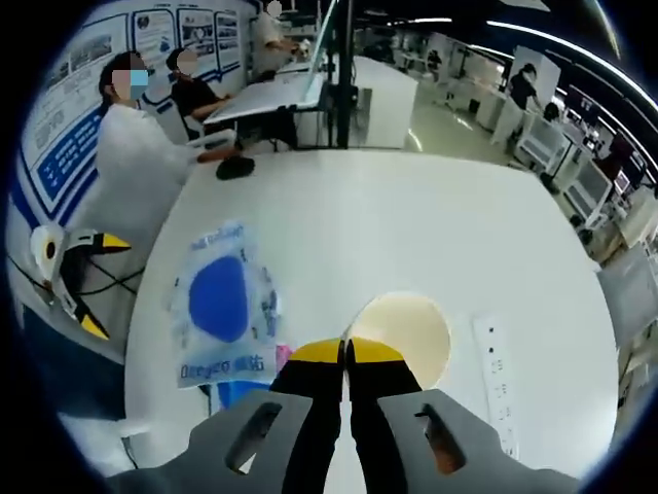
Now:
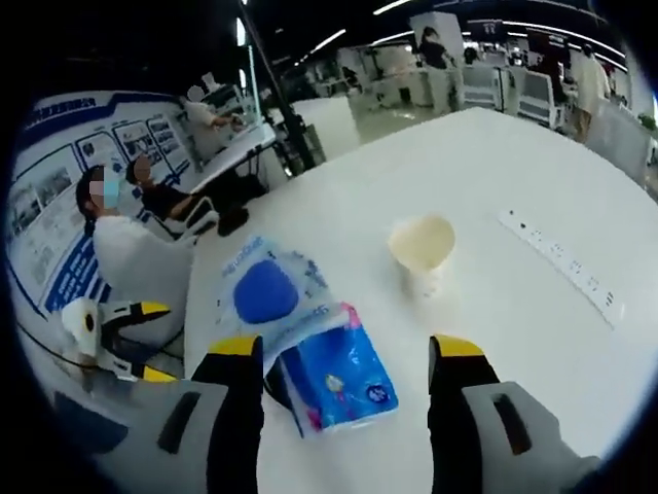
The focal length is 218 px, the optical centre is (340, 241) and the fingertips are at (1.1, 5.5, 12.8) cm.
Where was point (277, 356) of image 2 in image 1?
[208, 383]
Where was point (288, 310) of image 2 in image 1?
[233, 337]
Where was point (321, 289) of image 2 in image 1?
[267, 338]
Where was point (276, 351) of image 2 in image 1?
[207, 380]
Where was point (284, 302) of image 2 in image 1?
[232, 325]
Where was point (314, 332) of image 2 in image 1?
[244, 379]
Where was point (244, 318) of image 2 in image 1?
[192, 318]
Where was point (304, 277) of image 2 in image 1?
[259, 309]
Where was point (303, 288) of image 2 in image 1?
[253, 322]
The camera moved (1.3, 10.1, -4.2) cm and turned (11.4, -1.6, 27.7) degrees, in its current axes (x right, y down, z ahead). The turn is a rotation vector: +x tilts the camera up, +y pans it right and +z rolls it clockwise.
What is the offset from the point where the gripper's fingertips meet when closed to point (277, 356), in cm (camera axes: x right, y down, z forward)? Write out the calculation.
Match in image 1: (208, 383)
Lens distortion: too large to triangulate
Depth by eye ≈ 15.2 cm
Right of the camera ≈ -5.1 cm
Down from the camera ≈ 9.2 cm
Offset = (right, down, depth) - fingertips = (-5.1, 9.2, 15.2) - (1.1, 5.5, 12.8) = (-6.2, 3.7, 2.4) cm
Between the fingers? no
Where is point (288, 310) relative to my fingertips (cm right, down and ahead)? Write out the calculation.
Match in image 1: (233, 337)
Lens distortion: too large to triangulate
Depth by eye ≈ 20.0 cm
Right of the camera ≈ -5.1 cm
Down from the camera ≈ 6.7 cm
Offset = (right, down, depth) - fingertips = (-5.1, 6.7, 20.0) - (1.1, 5.5, 12.8) = (-6.2, 1.2, 7.2) cm
Between the fingers? no
